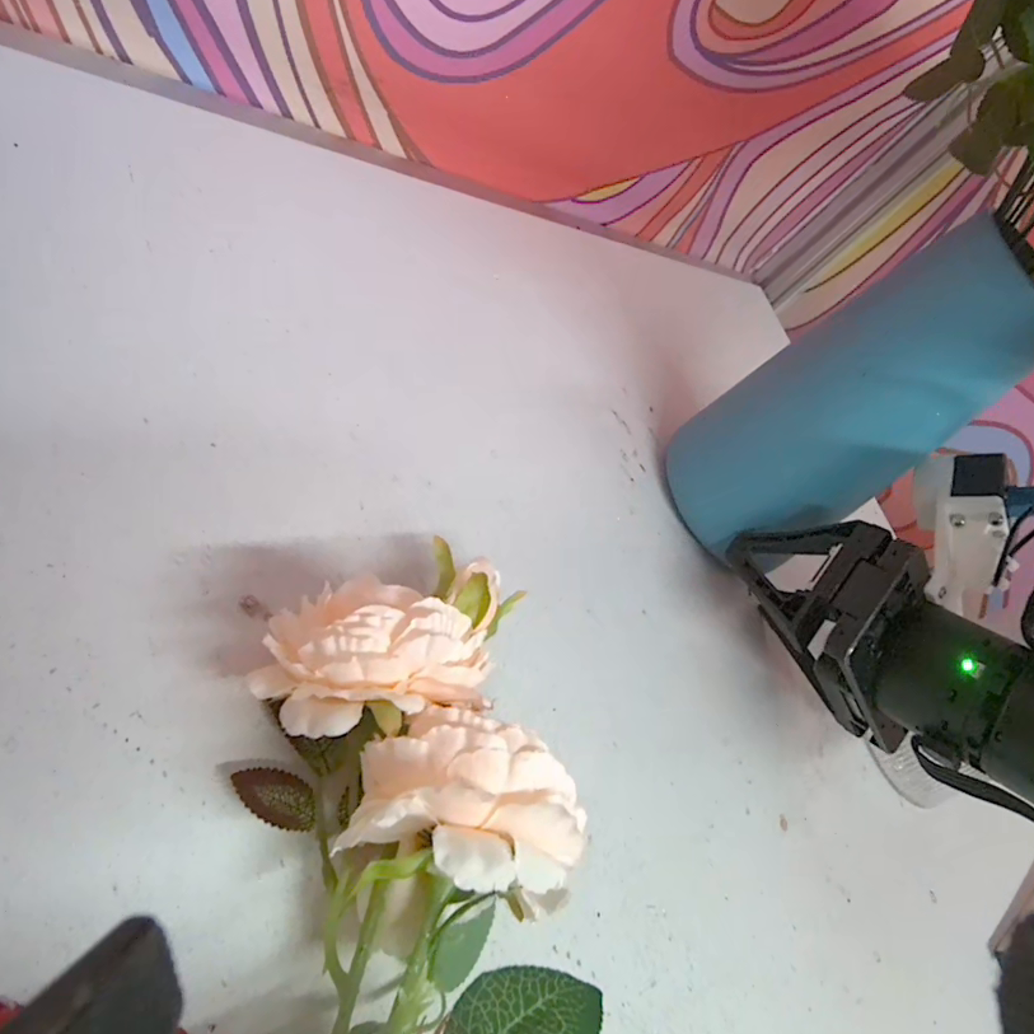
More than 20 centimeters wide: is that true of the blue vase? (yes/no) no
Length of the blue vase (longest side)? 20.5 centimeters
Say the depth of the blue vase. 41.2 centimeters
